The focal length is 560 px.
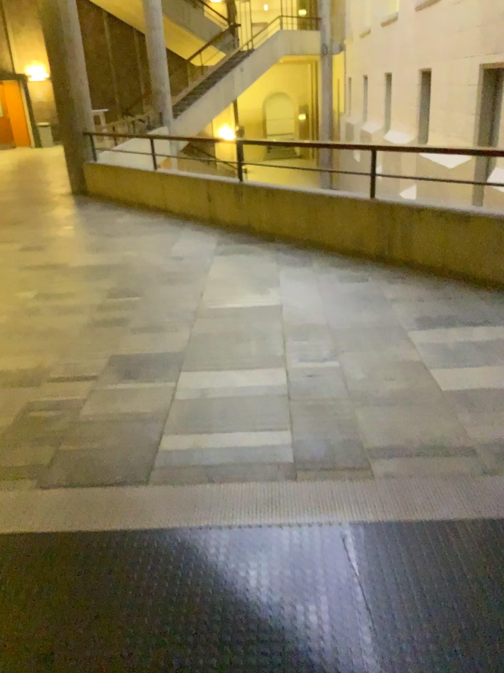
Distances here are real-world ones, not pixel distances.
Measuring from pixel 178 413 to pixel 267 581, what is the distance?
3.70 ft

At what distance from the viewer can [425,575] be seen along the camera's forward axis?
171 cm

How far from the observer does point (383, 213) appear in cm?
474

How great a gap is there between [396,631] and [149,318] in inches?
106

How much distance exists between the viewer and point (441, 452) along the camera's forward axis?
2.31 meters

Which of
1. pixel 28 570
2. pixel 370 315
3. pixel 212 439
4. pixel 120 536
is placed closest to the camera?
pixel 28 570

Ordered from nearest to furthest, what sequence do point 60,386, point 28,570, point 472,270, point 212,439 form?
point 28,570 → point 212,439 → point 60,386 → point 472,270

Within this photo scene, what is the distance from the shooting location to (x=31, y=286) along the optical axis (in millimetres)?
4594

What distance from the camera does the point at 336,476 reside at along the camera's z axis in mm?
2207

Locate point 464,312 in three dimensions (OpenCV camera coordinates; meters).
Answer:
(1.37, -0.10, 3.61)

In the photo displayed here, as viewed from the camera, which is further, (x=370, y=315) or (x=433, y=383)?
(x=370, y=315)

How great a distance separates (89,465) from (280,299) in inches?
79.6

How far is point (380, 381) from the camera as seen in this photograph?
9.43 feet

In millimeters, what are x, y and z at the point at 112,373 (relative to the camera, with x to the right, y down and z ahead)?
(-765, 244, 3115)

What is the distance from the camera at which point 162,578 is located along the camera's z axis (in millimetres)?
1758

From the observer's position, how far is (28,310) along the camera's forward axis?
13.5 feet

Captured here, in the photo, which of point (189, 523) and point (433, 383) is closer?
point (189, 523)

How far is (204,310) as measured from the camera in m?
3.89

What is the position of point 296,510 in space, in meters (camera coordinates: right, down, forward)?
(0.17, 0.65, 2.03)

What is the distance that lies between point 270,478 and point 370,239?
3123mm

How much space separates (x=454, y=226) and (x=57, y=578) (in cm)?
363

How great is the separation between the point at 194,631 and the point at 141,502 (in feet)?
2.03

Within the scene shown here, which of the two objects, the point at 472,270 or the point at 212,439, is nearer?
the point at 212,439
